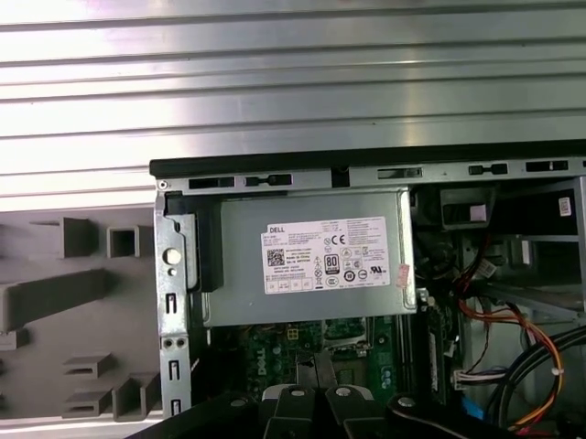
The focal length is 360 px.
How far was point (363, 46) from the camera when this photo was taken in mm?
390

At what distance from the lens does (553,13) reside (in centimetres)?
39.5

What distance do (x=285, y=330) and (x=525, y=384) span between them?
260mm

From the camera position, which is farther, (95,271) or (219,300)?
(95,271)

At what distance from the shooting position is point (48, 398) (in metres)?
0.364

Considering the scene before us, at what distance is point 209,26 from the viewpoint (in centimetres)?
38.7

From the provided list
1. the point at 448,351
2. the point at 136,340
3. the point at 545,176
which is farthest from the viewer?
the point at 136,340

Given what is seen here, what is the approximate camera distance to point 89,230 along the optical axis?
1.212ft

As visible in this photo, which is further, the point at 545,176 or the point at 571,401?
the point at 571,401

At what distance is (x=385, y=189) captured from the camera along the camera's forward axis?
8.81 inches

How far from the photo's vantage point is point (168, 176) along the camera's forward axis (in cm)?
21.1

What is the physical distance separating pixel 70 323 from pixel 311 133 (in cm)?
31.8

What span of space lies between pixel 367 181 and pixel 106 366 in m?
0.320

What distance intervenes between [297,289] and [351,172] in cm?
7.8

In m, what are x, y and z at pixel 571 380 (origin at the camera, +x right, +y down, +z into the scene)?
(0.295, 0.166, 0.380)

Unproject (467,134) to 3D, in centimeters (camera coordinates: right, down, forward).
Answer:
(18.7, -9.6, 38.8)

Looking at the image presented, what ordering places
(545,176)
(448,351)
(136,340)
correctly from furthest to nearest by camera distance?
1. (136,340)
2. (448,351)
3. (545,176)

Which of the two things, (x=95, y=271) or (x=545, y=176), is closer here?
(x=545, y=176)

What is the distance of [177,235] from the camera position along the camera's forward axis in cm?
20.7

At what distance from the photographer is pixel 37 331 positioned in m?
0.366

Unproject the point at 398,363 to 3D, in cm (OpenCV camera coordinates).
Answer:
(10.5, 14.0, 36.1)

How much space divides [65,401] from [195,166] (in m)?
0.296

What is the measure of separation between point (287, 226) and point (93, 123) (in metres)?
0.283
